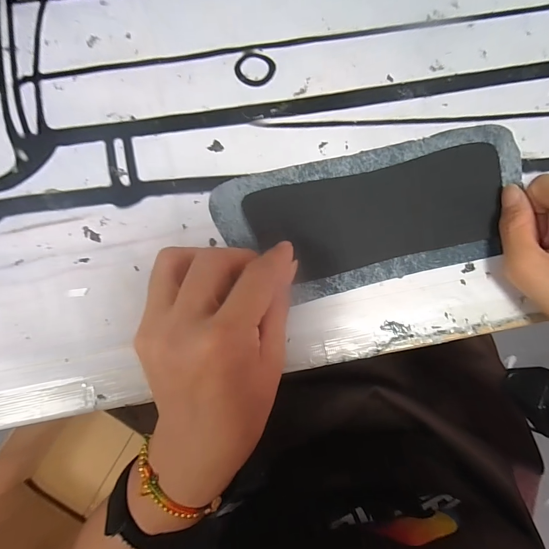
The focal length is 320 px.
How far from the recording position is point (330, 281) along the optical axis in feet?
0.719

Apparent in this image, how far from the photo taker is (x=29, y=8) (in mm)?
260

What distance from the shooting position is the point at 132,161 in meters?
0.237

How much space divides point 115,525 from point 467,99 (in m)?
0.392

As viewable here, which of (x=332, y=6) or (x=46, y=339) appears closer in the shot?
(x=46, y=339)

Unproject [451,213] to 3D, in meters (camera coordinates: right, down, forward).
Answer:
(0.128, -0.044, 0.226)

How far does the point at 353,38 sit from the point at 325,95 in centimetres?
5.5

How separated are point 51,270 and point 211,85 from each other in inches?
6.96

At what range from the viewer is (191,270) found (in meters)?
0.171

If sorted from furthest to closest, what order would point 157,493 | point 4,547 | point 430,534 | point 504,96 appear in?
point 4,547 > point 504,96 > point 430,534 > point 157,493

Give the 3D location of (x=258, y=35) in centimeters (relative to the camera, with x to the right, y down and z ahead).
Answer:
(-1.2, -18.8, 25.4)

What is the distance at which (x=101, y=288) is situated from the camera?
221mm

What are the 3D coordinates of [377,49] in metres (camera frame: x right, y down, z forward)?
(0.081, -0.177, 0.249)

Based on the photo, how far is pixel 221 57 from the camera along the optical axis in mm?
251

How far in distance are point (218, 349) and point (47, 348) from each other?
0.144m

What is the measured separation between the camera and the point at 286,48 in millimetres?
251

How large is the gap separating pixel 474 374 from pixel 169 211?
43.0cm

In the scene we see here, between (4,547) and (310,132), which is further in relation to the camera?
(4,547)

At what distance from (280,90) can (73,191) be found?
0.168 meters

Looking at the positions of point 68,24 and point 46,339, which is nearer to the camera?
point 46,339

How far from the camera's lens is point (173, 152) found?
0.238 metres

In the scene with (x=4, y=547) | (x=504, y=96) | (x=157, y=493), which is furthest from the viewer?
(x=4, y=547)

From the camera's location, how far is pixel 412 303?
21.7 centimetres
